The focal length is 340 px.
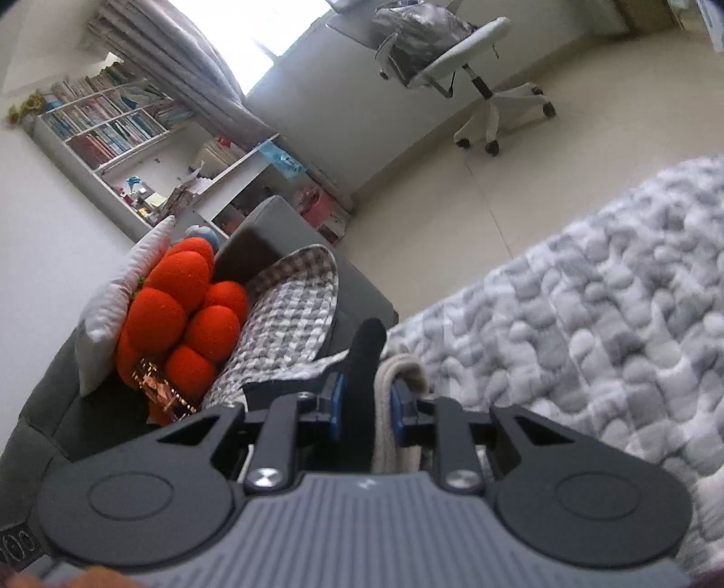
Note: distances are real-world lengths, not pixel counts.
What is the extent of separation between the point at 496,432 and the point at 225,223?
5.439ft

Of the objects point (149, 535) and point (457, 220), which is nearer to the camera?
point (149, 535)

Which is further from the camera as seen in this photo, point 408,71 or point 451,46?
point 408,71

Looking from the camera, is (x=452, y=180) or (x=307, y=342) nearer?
(x=307, y=342)

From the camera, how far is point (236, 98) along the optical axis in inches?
66.59

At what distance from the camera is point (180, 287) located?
1.891 ft

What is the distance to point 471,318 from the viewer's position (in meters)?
0.20

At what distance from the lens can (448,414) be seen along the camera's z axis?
0.08 metres

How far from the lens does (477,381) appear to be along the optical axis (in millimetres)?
164

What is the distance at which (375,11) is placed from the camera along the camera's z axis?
118.1cm

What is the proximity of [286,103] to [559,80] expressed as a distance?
5.284 feet

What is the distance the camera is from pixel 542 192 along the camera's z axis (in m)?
0.89

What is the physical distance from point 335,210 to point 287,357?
1651 mm

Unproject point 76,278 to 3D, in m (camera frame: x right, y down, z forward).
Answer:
(-1.146, -0.087, 0.969)

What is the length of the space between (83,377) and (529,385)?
0.91 m

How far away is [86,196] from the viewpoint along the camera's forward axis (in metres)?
1.09

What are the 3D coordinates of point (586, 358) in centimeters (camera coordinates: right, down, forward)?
(9.9, 2.6, 12.4)

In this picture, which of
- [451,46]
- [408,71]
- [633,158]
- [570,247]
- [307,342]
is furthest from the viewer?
[408,71]

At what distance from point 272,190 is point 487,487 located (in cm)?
206.5

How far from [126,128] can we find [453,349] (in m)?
1.96

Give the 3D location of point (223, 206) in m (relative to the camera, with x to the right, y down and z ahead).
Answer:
(-0.598, -0.401, 1.304)

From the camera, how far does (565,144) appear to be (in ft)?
3.05

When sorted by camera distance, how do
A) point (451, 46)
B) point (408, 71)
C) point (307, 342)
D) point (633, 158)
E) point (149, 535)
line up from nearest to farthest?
point (149, 535), point (307, 342), point (633, 158), point (451, 46), point (408, 71)
